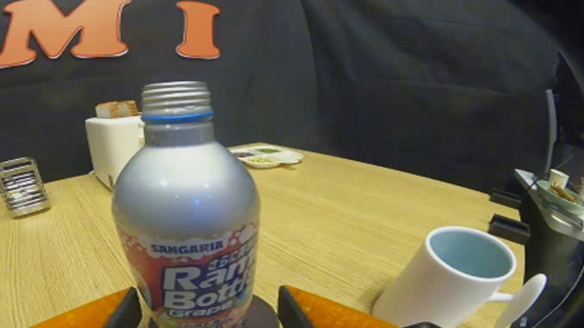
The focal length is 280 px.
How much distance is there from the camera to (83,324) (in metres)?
0.070

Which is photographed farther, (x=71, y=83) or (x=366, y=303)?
(x=71, y=83)

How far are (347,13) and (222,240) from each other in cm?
85.1

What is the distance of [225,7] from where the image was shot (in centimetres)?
64.7

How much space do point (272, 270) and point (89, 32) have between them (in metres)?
0.636

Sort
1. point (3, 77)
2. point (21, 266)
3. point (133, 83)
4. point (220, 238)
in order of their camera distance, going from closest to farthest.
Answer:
point (220, 238) < point (21, 266) < point (3, 77) < point (133, 83)

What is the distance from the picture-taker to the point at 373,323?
0.097 m

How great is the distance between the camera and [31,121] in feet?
1.298

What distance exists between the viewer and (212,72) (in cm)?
67.5

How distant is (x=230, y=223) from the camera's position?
0.094 m

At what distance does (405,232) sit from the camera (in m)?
0.305

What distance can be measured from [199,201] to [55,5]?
2.200 feet

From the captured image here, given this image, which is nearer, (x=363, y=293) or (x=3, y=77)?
(x=363, y=293)

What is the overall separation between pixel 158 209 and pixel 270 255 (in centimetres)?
18.2

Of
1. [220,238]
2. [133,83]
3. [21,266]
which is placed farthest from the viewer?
[133,83]

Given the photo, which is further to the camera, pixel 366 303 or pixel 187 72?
pixel 187 72

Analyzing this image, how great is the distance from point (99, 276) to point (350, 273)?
210 mm

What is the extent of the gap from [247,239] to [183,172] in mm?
40

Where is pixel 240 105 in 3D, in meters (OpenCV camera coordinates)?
(-0.133, -0.186, 0.757)

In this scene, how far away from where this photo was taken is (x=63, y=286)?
14.3 cm

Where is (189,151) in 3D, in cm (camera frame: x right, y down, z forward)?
(-3.5, -0.5, 9.3)

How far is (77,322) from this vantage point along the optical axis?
0.069m

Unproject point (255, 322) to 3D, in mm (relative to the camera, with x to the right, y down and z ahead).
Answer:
(-16, 113, 151)
